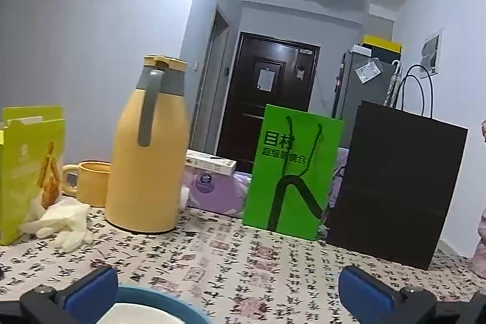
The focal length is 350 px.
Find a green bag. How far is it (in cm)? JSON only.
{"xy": [299, 143], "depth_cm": 73.4}
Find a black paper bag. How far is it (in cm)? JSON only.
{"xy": [391, 208], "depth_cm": 69.7}
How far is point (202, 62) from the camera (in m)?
3.590
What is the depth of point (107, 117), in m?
3.025
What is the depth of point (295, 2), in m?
4.423
